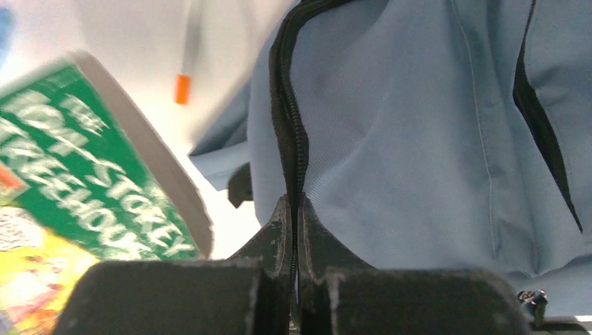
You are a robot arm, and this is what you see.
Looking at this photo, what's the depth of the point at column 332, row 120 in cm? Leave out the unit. 23.0
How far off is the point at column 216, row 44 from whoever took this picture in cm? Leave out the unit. 30.8
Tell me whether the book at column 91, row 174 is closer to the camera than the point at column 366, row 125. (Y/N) Y
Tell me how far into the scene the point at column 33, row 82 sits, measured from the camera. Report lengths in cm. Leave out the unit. 14.4
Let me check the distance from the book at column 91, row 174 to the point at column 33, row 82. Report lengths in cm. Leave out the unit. 5.1
